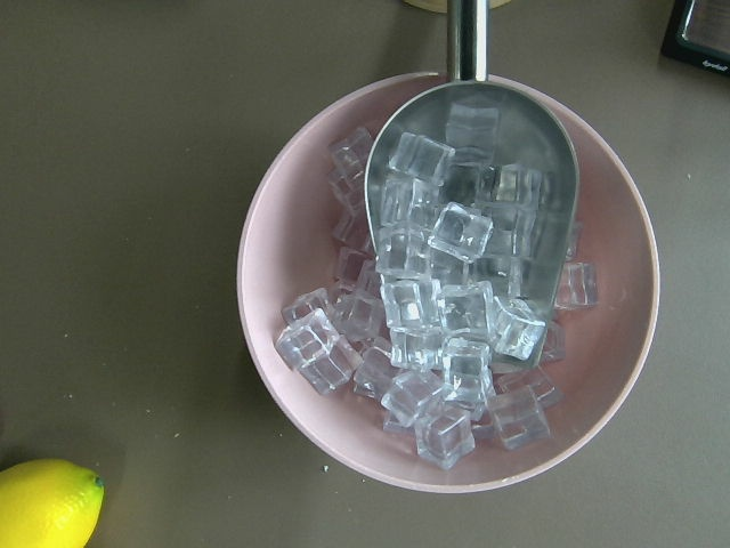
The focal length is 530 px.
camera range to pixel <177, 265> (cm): 34.8
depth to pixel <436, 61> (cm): 35.6
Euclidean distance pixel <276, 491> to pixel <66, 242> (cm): 21.4
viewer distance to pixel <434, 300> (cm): 25.7
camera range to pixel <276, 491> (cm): 33.8
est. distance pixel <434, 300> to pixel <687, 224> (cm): 20.5
